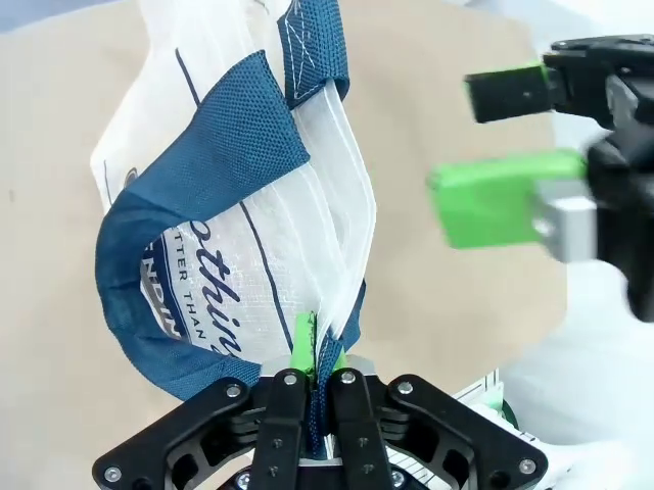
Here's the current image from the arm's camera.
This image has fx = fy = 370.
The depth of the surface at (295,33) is 10.3 cm.
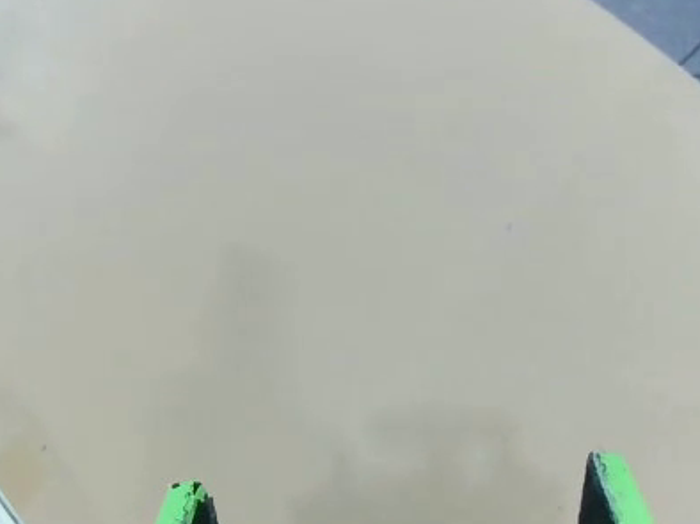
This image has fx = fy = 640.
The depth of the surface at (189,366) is 41.7 cm.
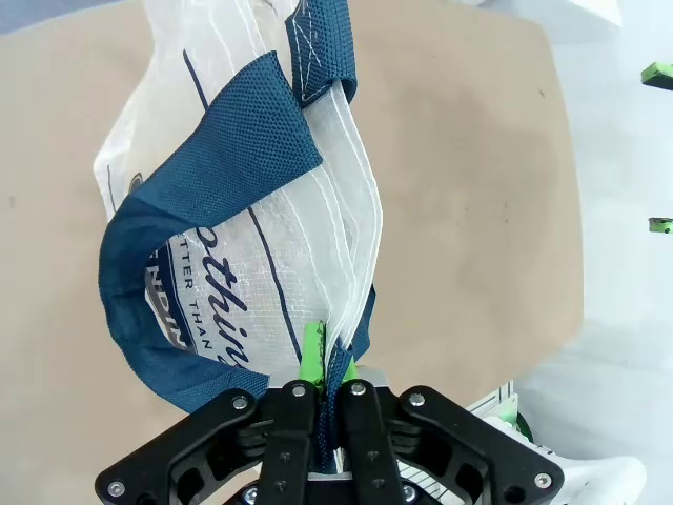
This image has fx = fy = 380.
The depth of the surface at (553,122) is 54.9 cm.
